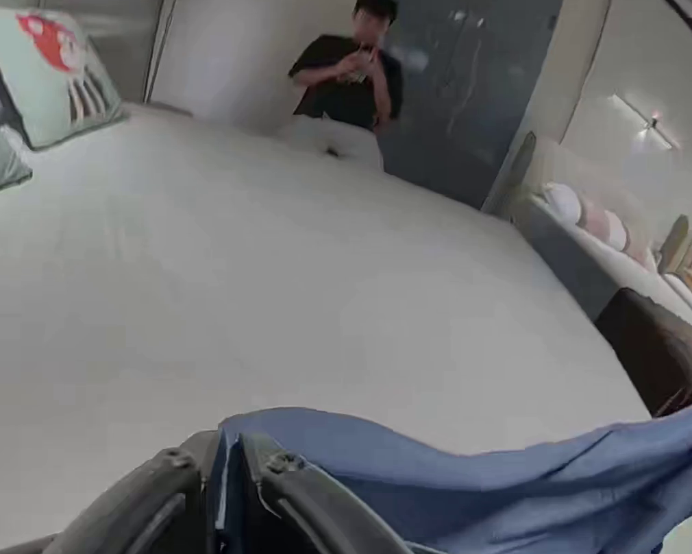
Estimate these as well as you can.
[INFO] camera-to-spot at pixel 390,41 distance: 2.51 m.
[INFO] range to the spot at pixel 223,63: 2.40 m.
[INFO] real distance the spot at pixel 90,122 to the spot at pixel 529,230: 2.83 m.
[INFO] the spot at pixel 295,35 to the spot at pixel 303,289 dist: 2.47 m.
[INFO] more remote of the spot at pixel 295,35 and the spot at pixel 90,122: The spot at pixel 295,35.
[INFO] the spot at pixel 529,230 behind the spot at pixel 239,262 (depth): 2.19 m.
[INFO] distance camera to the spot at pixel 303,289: 0.59 m.
